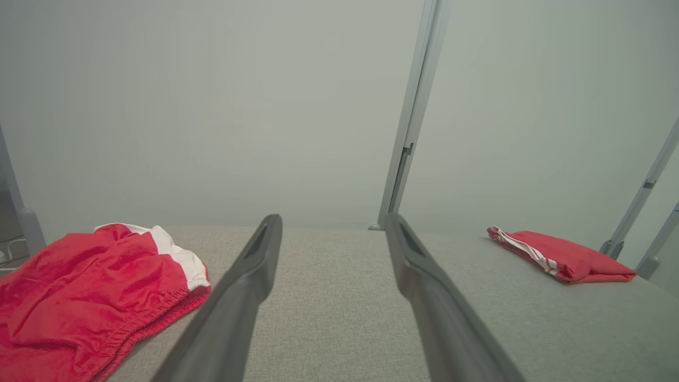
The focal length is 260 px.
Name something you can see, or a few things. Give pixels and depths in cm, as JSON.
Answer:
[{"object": "weave", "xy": [568, 257], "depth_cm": 43.1}]

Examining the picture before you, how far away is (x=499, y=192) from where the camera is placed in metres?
0.855

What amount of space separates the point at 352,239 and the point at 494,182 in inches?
24.61

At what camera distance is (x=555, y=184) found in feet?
2.886

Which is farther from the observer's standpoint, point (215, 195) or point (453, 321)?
point (215, 195)

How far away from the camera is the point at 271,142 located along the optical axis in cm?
66.5

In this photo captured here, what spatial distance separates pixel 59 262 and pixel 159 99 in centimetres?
44.6

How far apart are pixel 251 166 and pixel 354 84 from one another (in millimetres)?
336

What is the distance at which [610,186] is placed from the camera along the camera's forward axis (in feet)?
3.029

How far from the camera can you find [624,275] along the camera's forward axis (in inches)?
17.86

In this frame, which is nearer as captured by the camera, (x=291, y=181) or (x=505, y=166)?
(x=291, y=181)

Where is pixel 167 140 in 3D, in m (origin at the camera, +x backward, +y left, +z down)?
(-0.619, 0.412, -0.149)

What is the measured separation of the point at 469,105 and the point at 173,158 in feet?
2.611

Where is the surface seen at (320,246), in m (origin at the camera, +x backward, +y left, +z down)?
(-0.415, 0.030, 0.070)

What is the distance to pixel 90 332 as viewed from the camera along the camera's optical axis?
0.209m

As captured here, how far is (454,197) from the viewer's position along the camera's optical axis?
2.745 feet

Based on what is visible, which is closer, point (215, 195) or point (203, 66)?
point (203, 66)

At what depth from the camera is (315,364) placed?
22.6cm
